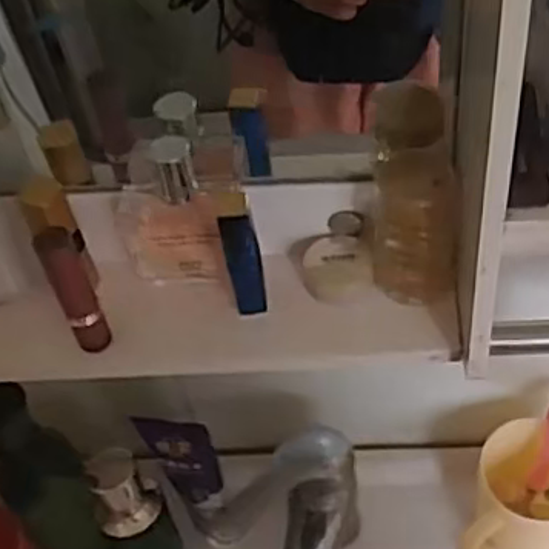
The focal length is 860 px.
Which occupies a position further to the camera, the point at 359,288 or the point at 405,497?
the point at 405,497

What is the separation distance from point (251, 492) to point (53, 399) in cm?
19.3

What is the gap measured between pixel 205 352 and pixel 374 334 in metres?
0.10

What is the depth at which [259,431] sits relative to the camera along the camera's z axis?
66.9 centimetres

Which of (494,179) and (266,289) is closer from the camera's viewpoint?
(494,179)

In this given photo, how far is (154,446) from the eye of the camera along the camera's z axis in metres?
0.58

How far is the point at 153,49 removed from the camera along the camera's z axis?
6.573 ft

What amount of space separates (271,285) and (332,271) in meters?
0.04

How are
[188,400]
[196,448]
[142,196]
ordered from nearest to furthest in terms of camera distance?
[142,196]
[196,448]
[188,400]

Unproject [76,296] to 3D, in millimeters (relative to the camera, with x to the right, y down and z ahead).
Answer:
(-103, 11, 469)

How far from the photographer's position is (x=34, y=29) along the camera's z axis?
6.188 ft

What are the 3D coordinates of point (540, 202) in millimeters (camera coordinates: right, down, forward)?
(117, -32, 369)

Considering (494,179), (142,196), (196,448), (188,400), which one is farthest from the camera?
(188,400)

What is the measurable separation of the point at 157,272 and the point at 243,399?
182 mm

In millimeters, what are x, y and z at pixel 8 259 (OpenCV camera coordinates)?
(-146, -9, 500)

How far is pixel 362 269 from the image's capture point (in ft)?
1.63

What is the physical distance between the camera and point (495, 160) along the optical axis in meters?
0.34

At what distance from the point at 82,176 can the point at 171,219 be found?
2.63 inches

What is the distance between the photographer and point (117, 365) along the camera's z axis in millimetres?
516

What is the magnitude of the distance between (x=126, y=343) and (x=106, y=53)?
1588 millimetres

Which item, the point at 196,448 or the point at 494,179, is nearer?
the point at 494,179

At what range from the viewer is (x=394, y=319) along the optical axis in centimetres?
49.1

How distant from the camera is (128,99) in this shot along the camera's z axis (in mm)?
2065
